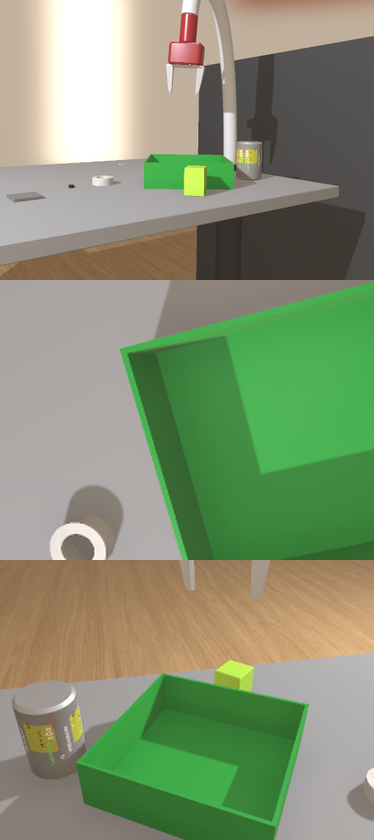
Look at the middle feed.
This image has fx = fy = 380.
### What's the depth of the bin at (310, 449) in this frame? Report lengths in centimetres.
The camera is 32.5 centimetres from the bin at (310, 449).

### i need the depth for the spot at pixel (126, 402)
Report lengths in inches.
Somewhere near 14.4 inches.

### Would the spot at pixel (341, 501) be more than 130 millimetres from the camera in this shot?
Yes

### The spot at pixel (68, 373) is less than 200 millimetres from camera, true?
No

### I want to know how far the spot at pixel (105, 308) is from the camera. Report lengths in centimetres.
The spot at pixel (105, 308) sits about 35.4 centimetres away.

